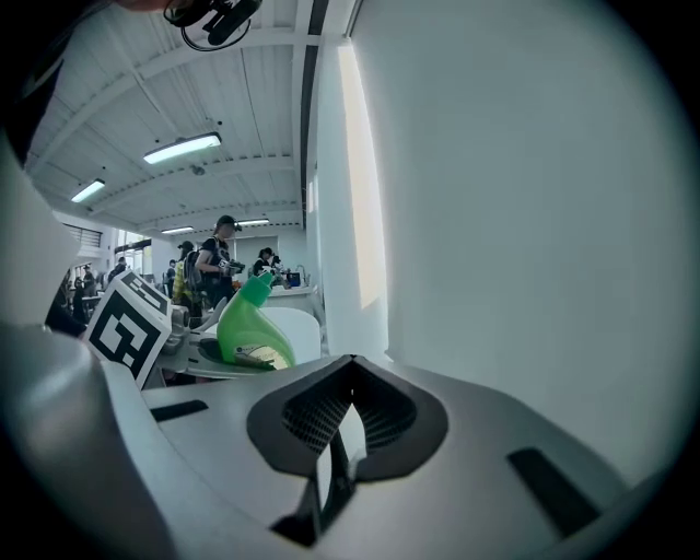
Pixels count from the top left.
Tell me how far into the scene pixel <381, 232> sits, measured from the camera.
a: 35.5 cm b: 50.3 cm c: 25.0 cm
b
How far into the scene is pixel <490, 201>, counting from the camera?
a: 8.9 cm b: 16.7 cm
b
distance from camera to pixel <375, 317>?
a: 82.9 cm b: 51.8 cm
b
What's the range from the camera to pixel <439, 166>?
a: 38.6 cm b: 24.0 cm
b
